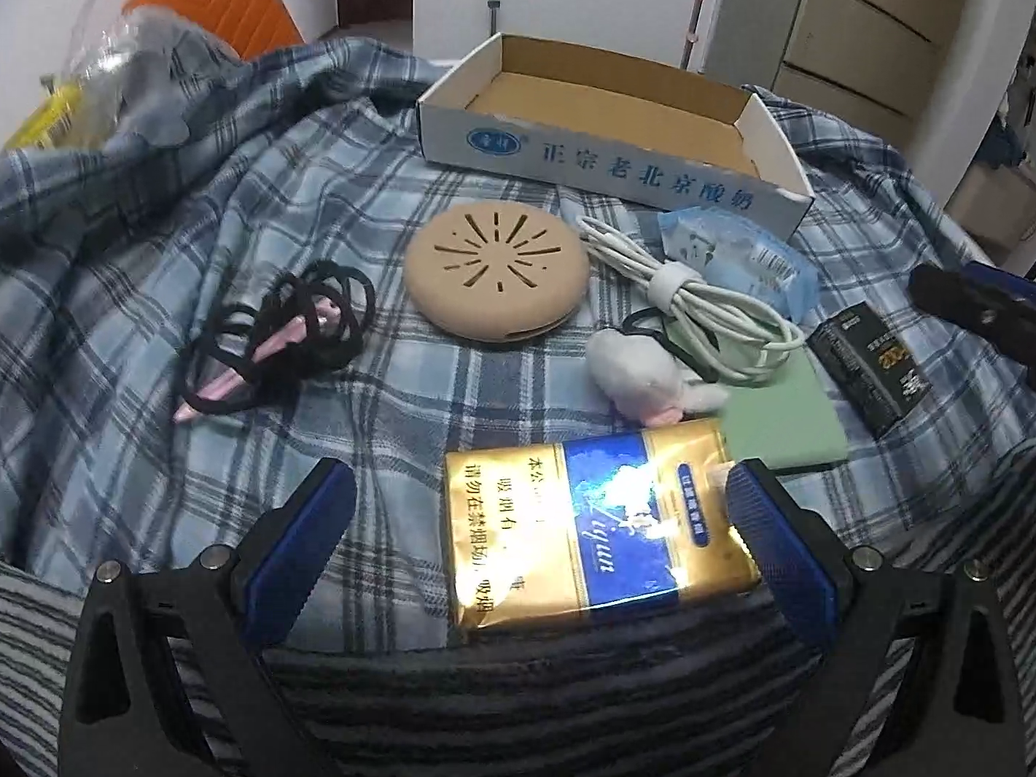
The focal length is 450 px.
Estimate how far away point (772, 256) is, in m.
0.187
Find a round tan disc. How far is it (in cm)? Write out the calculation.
Pixel: (498, 273)
Opposite edges: (404, 272), (587, 272)
Span in pixels = 587 - 404 = 183 px
True span ≈ 7.7 cm
Depth = focal length * true span / span in pixels = 450 * 7.7 / 183 = 18.9 cm
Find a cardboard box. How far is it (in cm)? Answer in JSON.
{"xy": [550, 111], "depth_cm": 32.2}
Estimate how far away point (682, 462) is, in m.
0.126
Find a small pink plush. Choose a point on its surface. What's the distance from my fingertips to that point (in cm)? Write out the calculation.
Where the fingertips would meet: at (540, 449), depth ≈ 13.1 cm
Small pink plush: at (636, 371), depth ≈ 13.3 cm
Forward = object depth - fingertip depth = 13.3 - 13.1 = 0.2 cm
Right of the fingertips ≈ 2.9 cm
Down from the fingertips ≈ -2.3 cm
Distance = sqrt(forward^2 + right^2 + down^2) = sqrt(0.2^2 + 2.9^2 + (-2.3)^2) = 3.7 cm
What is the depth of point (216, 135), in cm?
20.5
